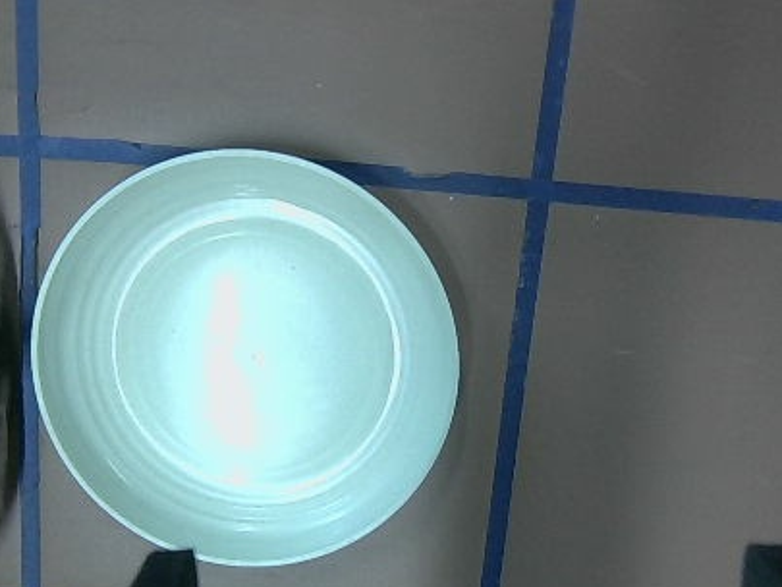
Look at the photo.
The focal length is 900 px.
Before I do anything, I need to know how wide the plate at pixel column 244, row 333 is.
Answer: 19.5cm
